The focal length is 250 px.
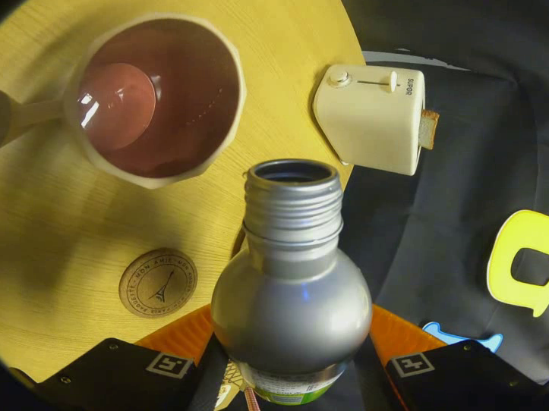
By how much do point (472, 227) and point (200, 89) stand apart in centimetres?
64.0

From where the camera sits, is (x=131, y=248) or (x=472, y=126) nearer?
(x=131, y=248)

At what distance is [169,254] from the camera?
25.1cm

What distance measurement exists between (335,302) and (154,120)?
7.58 inches

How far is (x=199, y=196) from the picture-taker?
270 millimetres

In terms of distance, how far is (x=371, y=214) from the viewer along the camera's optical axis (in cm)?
59.5

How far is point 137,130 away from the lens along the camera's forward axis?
0.567 feet

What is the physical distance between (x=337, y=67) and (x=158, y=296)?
18.37 inches

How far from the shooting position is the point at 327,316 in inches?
2.99

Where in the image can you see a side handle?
(2, 120)

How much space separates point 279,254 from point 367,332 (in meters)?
0.061

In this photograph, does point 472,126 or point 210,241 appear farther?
point 472,126

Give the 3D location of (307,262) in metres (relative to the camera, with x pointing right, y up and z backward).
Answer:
(0.010, -0.021, -0.076)

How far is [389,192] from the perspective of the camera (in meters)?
0.588

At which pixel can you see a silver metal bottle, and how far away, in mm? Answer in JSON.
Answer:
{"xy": [292, 293], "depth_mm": 77}

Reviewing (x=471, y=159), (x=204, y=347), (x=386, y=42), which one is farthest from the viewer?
(x=386, y=42)

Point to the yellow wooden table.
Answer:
[52,225]

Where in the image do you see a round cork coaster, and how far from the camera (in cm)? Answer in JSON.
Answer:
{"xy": [158, 283], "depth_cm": 24.4}

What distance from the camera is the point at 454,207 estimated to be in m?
0.500

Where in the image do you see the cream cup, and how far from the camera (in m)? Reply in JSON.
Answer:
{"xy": [160, 99], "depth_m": 0.170}

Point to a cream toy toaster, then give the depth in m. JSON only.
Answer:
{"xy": [371, 117], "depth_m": 0.312}

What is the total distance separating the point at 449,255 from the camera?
0.478 meters

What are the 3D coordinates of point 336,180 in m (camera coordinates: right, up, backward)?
(0.018, 0.008, -0.072)
